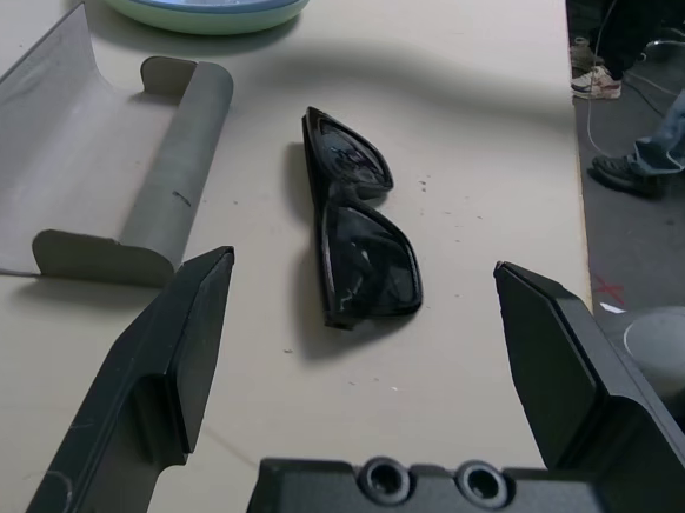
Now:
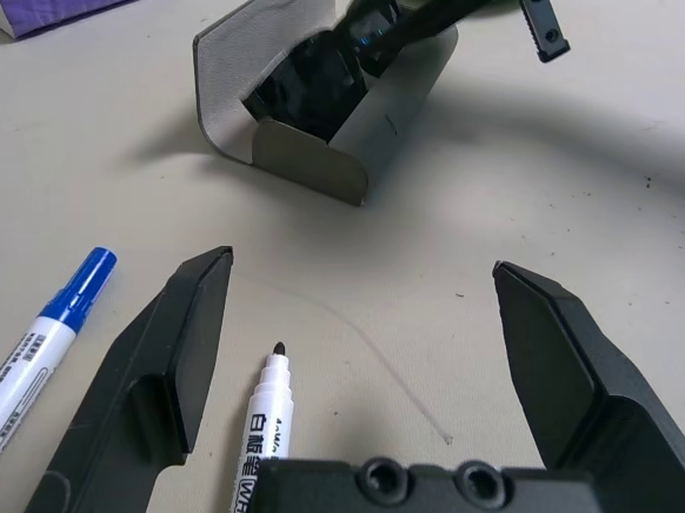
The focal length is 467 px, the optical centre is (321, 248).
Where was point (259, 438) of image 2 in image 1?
out of view
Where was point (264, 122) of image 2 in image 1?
[42, 232]
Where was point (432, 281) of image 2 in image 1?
[262, 345]
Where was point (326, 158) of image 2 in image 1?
[122, 254]
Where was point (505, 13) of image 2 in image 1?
[272, 41]
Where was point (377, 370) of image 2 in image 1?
[230, 458]
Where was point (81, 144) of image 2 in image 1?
out of view
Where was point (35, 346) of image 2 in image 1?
out of view
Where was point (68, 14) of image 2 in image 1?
out of view
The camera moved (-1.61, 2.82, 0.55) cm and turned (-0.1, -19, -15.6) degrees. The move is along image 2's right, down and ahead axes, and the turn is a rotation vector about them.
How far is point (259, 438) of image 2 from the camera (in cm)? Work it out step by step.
In image 1: out of view, so can't triangulate
Depth by eye ≈ 13.5 cm
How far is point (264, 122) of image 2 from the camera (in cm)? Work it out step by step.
In image 1: (42, 232)
Lens distortion: small
With the camera's turn undone = (42, 232) rotated by (0.1, 19, 15.6) degrees = (234, 187)
Parallax in y = 187 − 122 = 65 px
Pixels from centre = 187 − 248 = -61 px
Depth = (focal length × move down − pixels from centre × move ahead) ÷ parallax = (467 × 2.82 − (-61) × 0.55) ÷ 65 = (1316.94 − (-33.55)) ÷ 65 = 1350.49 ÷ 65 = 20.8 cm
